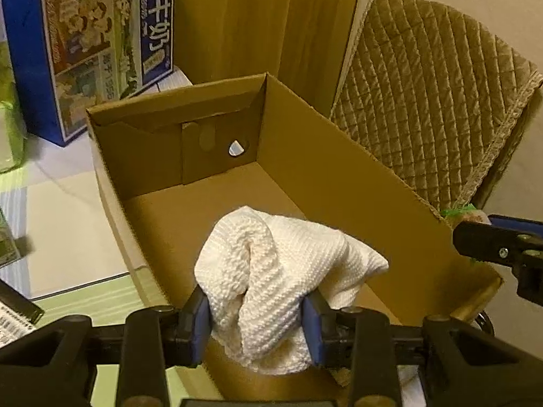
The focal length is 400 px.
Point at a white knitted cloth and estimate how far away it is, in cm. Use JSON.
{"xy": [259, 262], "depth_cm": 14.1}
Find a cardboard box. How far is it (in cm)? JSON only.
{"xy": [89, 30], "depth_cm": 47.8}
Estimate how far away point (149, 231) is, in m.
0.43
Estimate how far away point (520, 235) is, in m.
0.16
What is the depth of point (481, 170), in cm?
64.3
